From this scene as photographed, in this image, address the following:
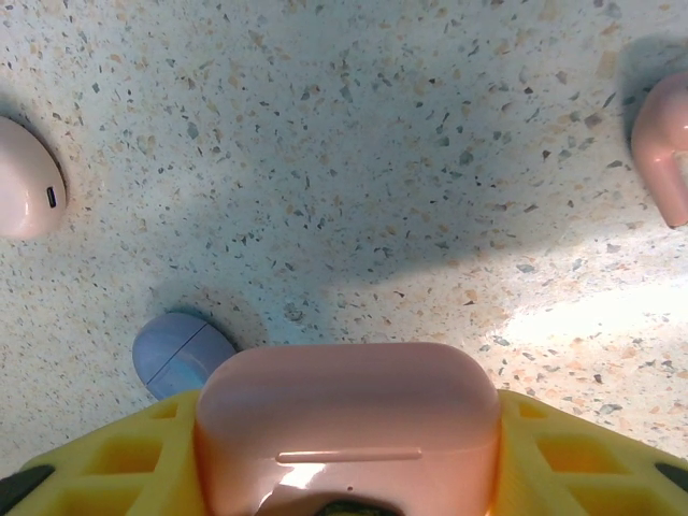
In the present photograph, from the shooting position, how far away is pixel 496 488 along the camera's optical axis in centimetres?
5.7

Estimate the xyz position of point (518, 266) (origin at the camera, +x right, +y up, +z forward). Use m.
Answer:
(0.048, -0.001, 0.117)

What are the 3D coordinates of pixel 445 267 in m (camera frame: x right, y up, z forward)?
(0.030, -0.001, 0.125)

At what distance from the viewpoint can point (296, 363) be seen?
72 mm

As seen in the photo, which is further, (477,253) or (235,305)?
(235,305)

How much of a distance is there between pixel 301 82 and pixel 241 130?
26 mm

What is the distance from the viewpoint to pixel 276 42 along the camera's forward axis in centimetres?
11.2

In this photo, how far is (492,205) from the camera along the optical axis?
0.366 ft

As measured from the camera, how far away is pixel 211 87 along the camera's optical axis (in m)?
0.12

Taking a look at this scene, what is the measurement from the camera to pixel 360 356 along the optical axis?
0.242 feet

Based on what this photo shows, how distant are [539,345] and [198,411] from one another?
0.327ft

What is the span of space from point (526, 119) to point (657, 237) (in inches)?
1.69

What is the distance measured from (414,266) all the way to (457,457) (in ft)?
0.22

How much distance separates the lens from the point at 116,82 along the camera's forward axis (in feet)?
0.45

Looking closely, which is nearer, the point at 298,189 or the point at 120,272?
the point at 298,189

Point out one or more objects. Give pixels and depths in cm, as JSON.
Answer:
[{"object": "pale pink earbud", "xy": [661, 145], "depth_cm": 8.5}, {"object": "pale pink case", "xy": [24, 177], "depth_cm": 15.1}, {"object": "lavender case", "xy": [177, 353], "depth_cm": 16.1}]

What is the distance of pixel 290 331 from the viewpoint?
6.34 inches

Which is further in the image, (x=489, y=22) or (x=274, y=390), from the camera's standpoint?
(x=489, y=22)
